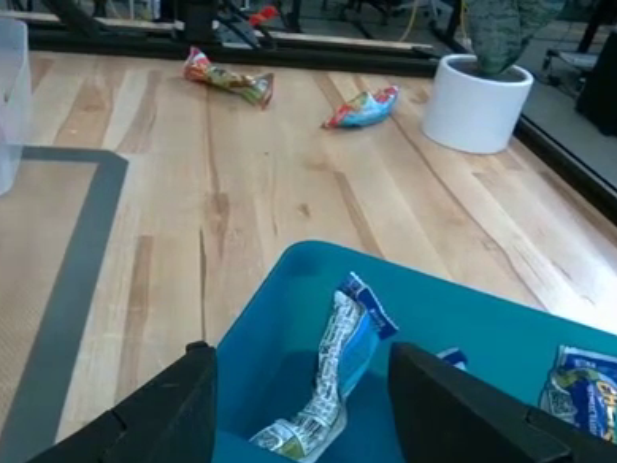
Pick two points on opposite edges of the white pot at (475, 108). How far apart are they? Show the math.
Actual size ≈ 8.9 cm
Edges: (432, 92), (517, 117)
Size in the image = √((517 − 432)² + (117 − 92)²) = 89 px
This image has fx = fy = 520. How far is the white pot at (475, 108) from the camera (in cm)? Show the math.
Distance = focal length × actual size / size in the image = 520 × 8.9 / 89 = 52.0 cm
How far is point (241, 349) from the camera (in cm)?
22.7
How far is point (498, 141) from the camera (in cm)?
53.9
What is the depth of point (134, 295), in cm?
31.6
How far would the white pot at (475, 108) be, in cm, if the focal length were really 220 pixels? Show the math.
Distance = focal length × actual size / size in the image = 220 × 8.9 / 89 = 22.0 cm
